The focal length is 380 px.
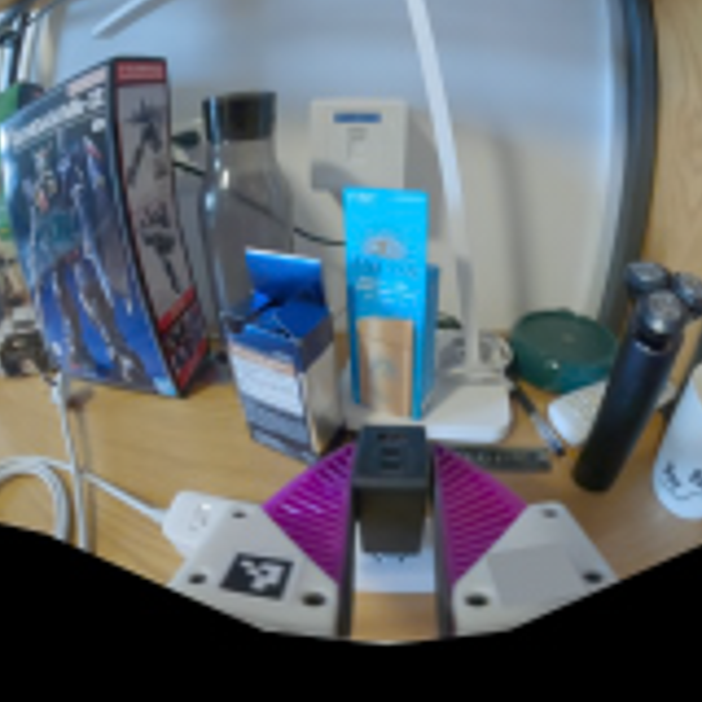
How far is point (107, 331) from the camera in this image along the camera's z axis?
0.306 m

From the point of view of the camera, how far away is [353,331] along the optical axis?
26.4 centimetres

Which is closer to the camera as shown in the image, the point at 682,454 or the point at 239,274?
the point at 682,454

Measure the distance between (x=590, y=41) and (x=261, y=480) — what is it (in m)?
0.536

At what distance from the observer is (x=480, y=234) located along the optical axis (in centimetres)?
39.0

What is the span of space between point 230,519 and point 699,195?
0.412 metres

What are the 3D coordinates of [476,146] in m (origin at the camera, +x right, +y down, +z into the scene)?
(0.127, -0.208, 0.340)

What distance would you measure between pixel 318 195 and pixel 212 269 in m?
0.171

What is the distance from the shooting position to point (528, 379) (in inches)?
12.95

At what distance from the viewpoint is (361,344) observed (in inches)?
10.48

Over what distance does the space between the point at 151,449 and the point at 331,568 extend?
267 mm

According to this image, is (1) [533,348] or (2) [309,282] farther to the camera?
(1) [533,348]

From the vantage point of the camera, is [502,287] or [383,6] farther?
[502,287]

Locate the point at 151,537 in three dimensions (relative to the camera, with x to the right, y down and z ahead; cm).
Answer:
(-14.0, 13.5, 21.5)

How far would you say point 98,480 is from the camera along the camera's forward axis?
0.246m

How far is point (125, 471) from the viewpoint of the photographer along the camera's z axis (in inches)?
10.38

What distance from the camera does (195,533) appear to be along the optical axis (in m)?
0.198

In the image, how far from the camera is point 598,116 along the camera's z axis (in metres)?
0.296

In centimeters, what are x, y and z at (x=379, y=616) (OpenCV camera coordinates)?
(1.1, 15.1, 17.6)

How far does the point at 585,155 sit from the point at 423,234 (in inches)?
11.36

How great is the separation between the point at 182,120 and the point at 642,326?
0.471m
